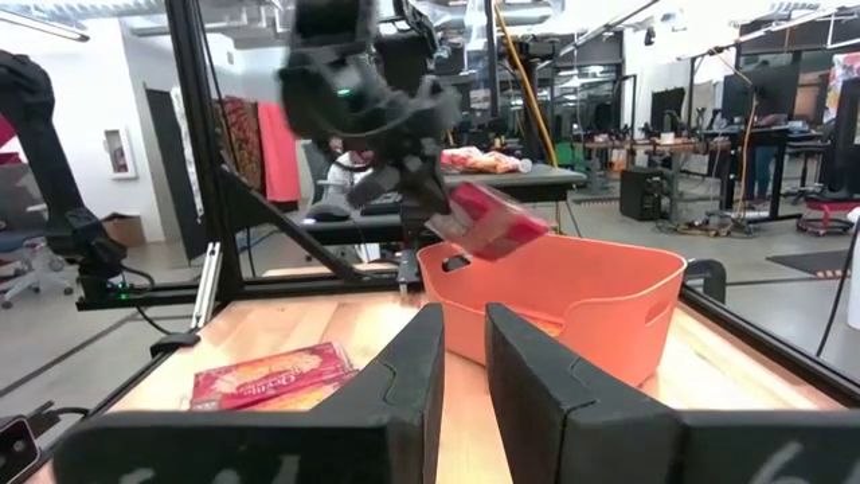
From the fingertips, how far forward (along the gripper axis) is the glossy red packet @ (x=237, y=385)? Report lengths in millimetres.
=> Roughly 293 mm ahead of the tips.
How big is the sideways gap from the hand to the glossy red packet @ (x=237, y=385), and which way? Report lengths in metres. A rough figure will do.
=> Estimate: 0.22 m left.
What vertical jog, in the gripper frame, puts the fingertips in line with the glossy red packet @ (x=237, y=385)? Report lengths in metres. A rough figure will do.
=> Move the gripper 0.25 m down.
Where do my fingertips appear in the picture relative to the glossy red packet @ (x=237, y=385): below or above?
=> In the picture, the fingertips are above the glossy red packet @ (x=237, y=385).
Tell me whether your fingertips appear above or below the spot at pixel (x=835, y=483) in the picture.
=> In the picture, the fingertips are above the spot at pixel (x=835, y=483).
